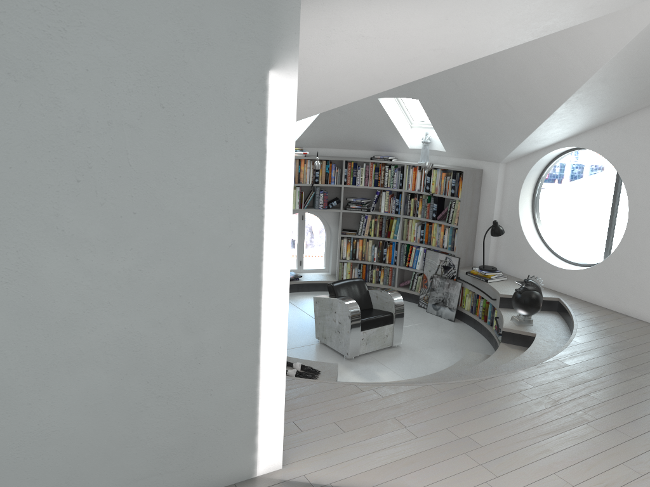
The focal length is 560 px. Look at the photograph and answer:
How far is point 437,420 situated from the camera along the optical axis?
3831 mm

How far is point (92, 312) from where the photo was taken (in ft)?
8.23

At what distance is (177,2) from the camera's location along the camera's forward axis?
2432mm

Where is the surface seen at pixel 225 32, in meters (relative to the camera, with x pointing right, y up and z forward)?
(-0.45, 0.89, 2.57)

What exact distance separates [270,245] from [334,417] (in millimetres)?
1536

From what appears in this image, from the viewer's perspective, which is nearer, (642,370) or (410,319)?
(642,370)

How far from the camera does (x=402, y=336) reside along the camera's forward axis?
673 centimetres

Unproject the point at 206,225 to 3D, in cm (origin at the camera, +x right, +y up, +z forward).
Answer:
(-57, 1, 270)

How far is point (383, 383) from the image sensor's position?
507cm

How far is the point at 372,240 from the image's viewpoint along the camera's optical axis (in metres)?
8.56

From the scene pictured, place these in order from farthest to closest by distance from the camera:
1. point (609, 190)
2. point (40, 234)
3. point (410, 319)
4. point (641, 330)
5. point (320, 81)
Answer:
point (609, 190)
point (410, 319)
point (641, 330)
point (320, 81)
point (40, 234)

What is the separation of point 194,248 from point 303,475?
58.3 inches

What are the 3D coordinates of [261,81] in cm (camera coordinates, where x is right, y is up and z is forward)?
(-31, 70, 270)

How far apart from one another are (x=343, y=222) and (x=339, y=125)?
1602mm

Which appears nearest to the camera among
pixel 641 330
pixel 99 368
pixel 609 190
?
pixel 99 368

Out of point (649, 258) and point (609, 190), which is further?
point (609, 190)

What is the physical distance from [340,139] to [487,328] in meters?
3.38

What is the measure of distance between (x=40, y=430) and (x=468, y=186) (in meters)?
6.18

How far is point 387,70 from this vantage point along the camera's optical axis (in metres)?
3.86

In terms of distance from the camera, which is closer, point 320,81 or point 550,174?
point 320,81

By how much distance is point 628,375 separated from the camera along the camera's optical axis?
184 inches

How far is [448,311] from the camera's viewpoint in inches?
304

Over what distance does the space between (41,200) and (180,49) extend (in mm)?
874
